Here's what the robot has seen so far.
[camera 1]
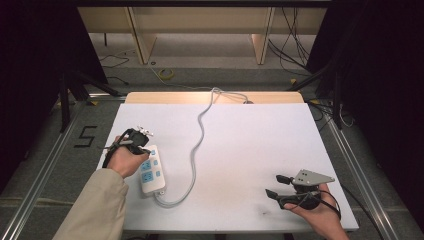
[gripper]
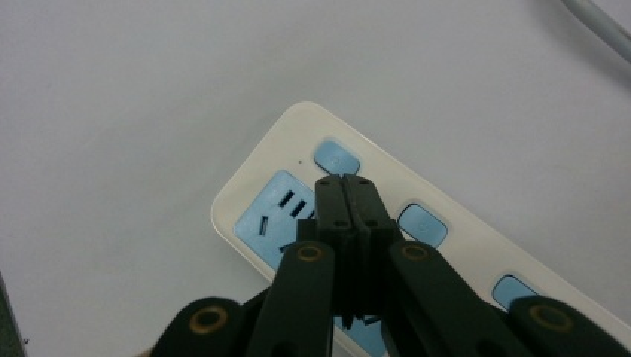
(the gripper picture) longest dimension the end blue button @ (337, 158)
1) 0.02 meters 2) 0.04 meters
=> 1
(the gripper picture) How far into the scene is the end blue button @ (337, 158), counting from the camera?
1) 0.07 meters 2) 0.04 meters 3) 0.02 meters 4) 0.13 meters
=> 4
